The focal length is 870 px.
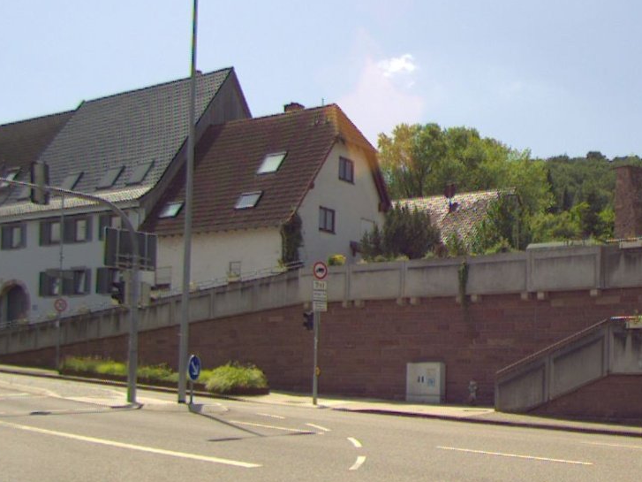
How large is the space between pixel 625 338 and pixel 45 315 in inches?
1247

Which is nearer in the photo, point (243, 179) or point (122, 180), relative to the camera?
point (243, 179)

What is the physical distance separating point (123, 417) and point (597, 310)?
14548mm

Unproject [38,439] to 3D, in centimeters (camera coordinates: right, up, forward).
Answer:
(-419, -291, 1380)

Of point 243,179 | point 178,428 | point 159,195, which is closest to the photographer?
point 178,428

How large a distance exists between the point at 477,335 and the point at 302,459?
701 inches

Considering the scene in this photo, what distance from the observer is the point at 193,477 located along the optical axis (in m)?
10.1

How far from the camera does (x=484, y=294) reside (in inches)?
1126

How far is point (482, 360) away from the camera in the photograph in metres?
28.3

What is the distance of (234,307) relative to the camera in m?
36.7

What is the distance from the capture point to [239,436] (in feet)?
47.3

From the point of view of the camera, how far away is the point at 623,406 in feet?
71.2

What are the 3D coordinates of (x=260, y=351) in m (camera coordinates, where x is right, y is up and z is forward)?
(-2.31, -4.24, 35.37)

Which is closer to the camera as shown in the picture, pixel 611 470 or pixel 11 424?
pixel 611 470

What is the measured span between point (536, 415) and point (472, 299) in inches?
305

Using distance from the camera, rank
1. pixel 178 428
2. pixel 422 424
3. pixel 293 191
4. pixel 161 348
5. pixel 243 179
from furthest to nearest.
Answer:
1. pixel 243 179
2. pixel 293 191
3. pixel 161 348
4. pixel 422 424
5. pixel 178 428

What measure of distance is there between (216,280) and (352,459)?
2621cm

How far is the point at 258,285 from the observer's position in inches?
1401

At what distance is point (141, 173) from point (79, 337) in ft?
33.4

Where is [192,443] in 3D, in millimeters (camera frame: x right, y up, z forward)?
(-1893, -2916, 13287)

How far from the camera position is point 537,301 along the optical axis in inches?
1073

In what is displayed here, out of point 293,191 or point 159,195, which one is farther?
point 159,195

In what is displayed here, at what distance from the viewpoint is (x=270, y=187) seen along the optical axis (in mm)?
43514
